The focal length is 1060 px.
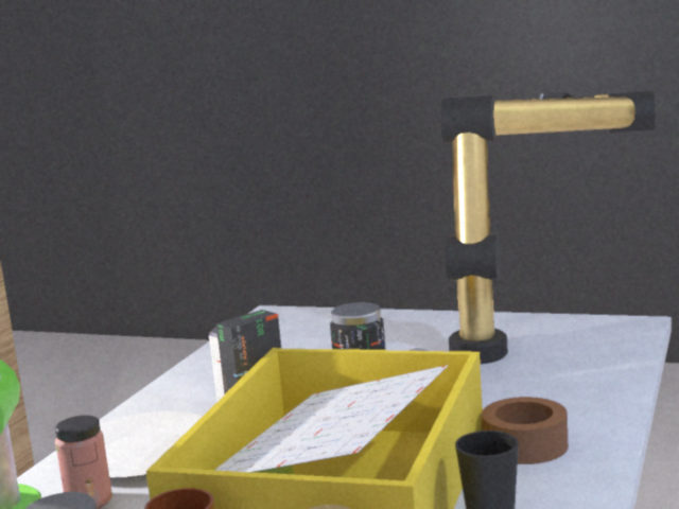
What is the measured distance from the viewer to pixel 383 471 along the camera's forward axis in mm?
1369

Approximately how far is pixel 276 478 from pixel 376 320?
1.740 ft

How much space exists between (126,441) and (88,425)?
0.721 feet

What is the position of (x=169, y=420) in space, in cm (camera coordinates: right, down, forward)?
(-25.4, 24.8, 157.7)

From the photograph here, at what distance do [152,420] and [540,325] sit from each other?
2.378ft

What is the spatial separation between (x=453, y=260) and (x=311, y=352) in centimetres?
33.1

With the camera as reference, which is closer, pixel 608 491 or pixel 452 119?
pixel 608 491

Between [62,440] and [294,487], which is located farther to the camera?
[62,440]

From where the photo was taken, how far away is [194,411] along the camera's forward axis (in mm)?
1633

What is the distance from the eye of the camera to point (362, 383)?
1.485m

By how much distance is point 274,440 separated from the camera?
129.5 cm

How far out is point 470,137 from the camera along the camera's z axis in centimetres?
169.2

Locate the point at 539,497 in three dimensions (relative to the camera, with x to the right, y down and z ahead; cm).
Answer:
(24.0, 29.3, 127.0)

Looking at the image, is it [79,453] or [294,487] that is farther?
[79,453]

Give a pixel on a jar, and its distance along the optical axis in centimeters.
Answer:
(83,458), 131.3 centimeters

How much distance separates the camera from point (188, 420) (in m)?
1.568

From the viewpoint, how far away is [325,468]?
139.3 centimetres

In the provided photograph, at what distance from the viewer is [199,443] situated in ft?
4.144
